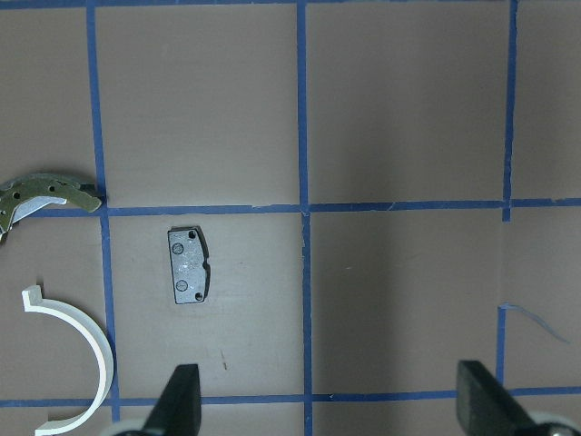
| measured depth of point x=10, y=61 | 48.1 cm |
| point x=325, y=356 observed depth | 52.2 cm |
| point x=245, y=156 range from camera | 49.5 cm |
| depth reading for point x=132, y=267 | 50.8 cm |
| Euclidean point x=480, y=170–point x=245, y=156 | 27.9 cm |
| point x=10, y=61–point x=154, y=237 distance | 25.9 cm |
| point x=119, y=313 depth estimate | 51.4 cm |
